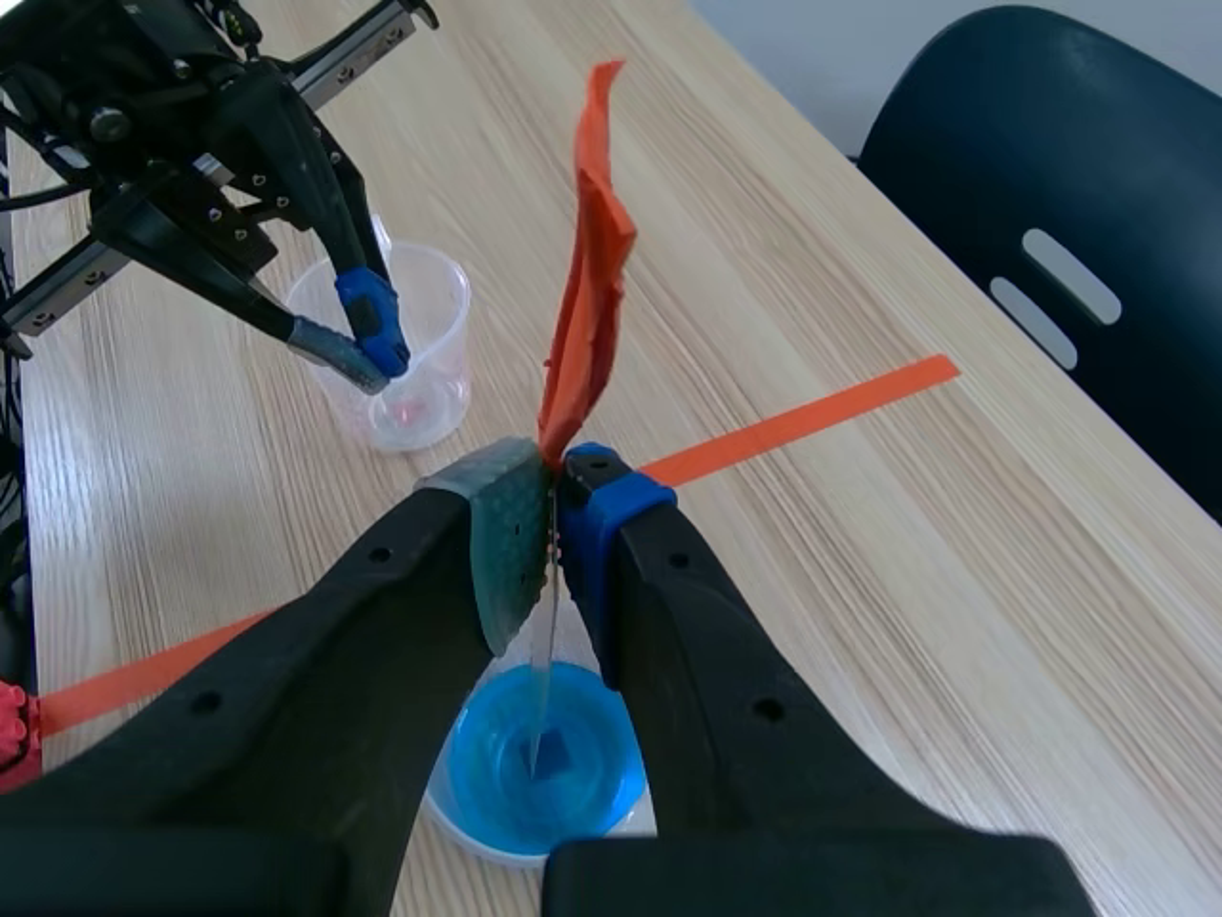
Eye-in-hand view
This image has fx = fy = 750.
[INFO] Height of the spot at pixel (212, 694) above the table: 29.6 cm
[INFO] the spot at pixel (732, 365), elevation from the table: 0.0 cm
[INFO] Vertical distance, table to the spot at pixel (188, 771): 30.1 cm
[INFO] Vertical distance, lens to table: 36.3 cm
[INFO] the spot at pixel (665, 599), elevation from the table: 28.7 cm
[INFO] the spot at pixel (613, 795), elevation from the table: 2.2 cm
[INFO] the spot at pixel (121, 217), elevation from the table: 22.4 cm
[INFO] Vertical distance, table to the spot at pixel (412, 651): 27.8 cm
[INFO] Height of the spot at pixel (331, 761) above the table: 28.6 cm
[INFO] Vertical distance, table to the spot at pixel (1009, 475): 0.0 cm
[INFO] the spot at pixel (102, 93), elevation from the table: 24.1 cm
